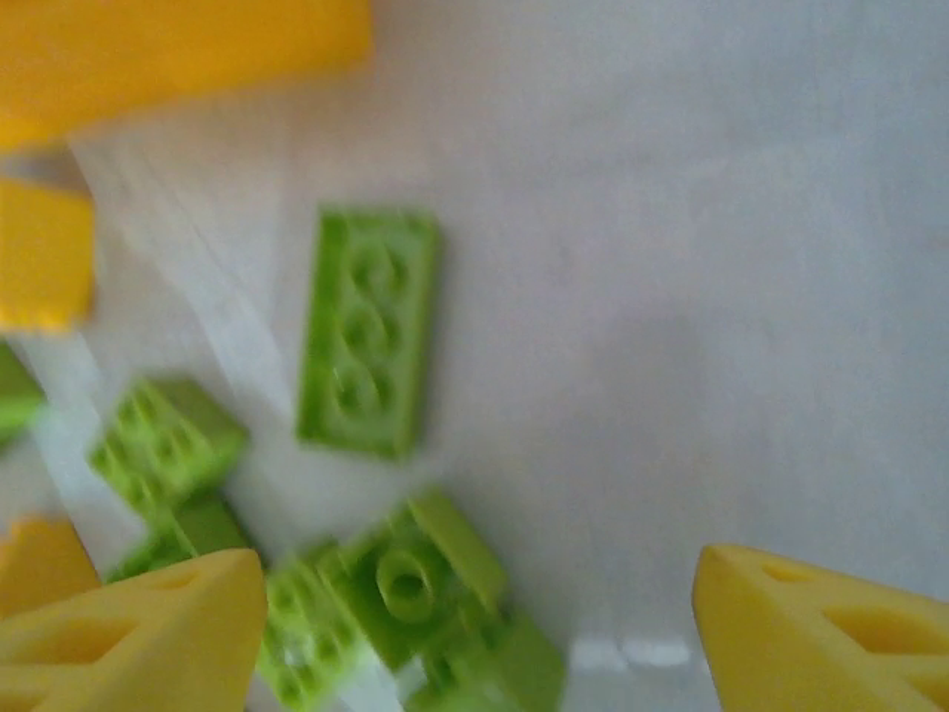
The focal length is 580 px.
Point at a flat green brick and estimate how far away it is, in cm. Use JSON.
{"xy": [368, 330], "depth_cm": 15.2}
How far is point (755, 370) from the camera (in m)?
0.137
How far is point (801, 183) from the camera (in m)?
0.134
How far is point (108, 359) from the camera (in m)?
0.190
